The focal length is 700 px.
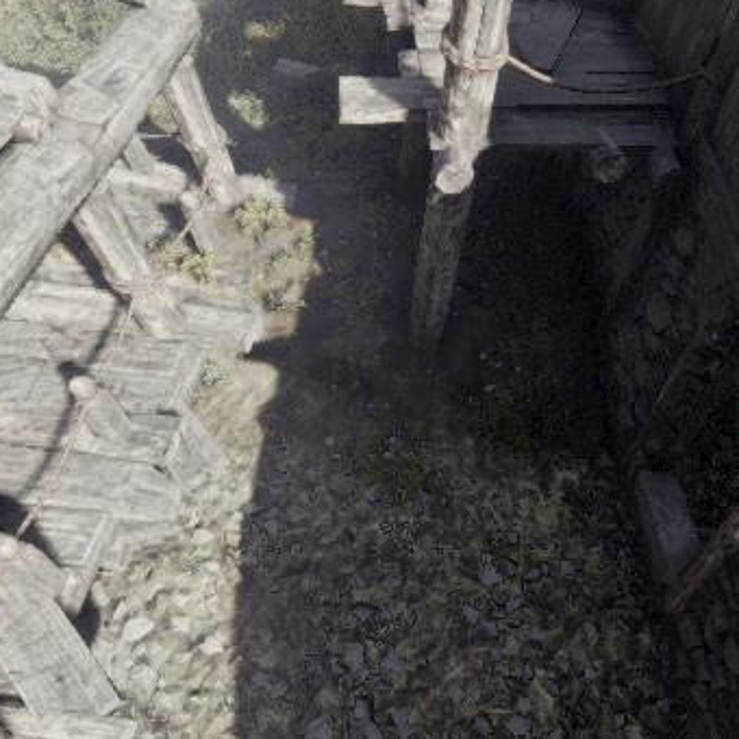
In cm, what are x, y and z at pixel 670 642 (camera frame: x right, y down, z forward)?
(284, 259, 606)

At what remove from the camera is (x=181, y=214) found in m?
9.39

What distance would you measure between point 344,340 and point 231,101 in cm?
521

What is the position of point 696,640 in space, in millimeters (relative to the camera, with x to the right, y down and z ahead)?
(2805, 2332, 5464)

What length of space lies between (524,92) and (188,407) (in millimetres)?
4538

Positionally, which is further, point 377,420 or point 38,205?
point 377,420

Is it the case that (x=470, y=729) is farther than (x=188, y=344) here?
No

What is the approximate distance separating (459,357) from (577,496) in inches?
83.8

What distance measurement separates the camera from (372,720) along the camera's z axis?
649cm

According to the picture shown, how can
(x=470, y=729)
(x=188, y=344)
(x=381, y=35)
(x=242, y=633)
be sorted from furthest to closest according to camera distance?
(x=381, y=35) > (x=188, y=344) > (x=242, y=633) > (x=470, y=729)

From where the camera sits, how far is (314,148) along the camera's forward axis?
34.1 ft

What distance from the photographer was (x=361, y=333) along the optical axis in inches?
326

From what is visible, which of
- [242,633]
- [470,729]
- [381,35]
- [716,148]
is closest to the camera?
[716,148]

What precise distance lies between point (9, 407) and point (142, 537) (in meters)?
1.77

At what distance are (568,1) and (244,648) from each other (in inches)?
299

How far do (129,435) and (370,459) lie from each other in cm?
234

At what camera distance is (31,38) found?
42.9ft

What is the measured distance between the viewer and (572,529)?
7.52 meters

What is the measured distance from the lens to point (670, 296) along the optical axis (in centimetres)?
619

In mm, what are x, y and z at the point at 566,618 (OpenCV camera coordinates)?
(2078, 2626, 6940)

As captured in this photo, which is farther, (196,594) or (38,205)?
(196,594)

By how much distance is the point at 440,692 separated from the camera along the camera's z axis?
259 inches

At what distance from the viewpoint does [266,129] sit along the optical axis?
10815 millimetres
